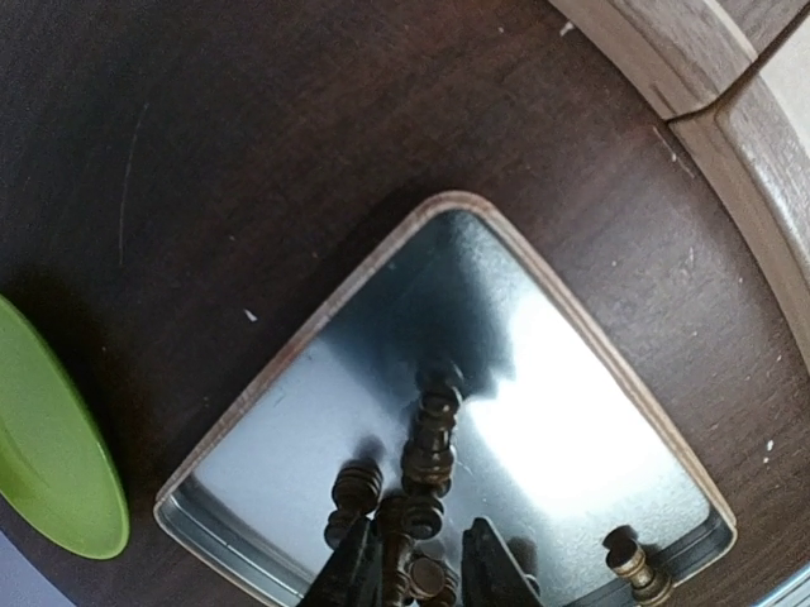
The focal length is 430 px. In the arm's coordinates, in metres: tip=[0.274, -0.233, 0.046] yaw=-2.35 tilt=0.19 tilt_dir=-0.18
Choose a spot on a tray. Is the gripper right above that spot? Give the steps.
Tray: pixel (582, 419)
Going straight down, the gripper lands at: (428, 490)
Offset right in the image ~ 0.045 m
Offset up in the image ~ 0.013 m
Image right, in the arm's axes = (cos(yaw), sin(yaw)) = (cos(-2.35), sin(-2.35)) = (-0.703, -0.711)
Image up, in the arm's axes = (-sin(yaw), cos(yaw)) = (0.711, -0.703)
Move = offset right * image right + offset up * image up = 0.045 * (-0.703, -0.711) + 0.013 * (0.711, -0.703) = (-0.022, -0.041) m
Target = tip + move = (0.274, -0.233) + (-0.022, -0.041) = (0.252, -0.274) m
Distance to move = sqrt((-0.022)**2 + (-0.041)**2) = 0.047 m
Lined up (within 0.02 m)? 0.047 >= 0.02, so no
